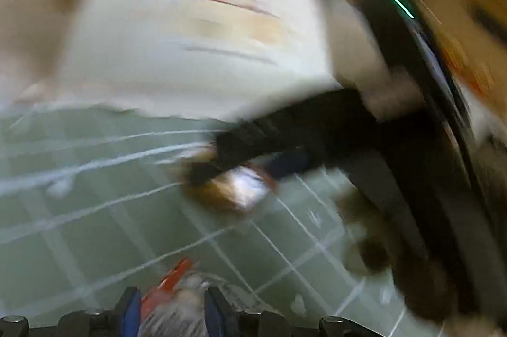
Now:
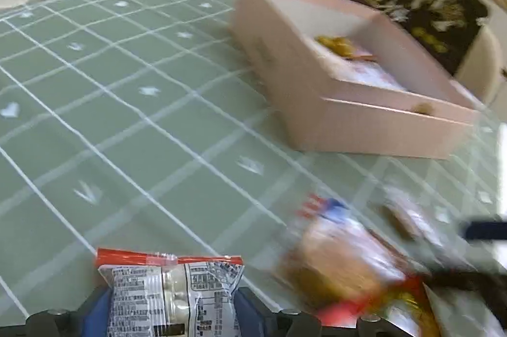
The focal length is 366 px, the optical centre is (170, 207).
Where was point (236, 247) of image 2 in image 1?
out of view
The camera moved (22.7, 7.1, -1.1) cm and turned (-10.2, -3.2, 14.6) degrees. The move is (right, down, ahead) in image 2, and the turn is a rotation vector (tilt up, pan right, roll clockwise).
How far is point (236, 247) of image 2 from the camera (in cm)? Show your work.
Match in image 1: out of view, so can't triangulate
Estimated depth ≈ 20.2 cm
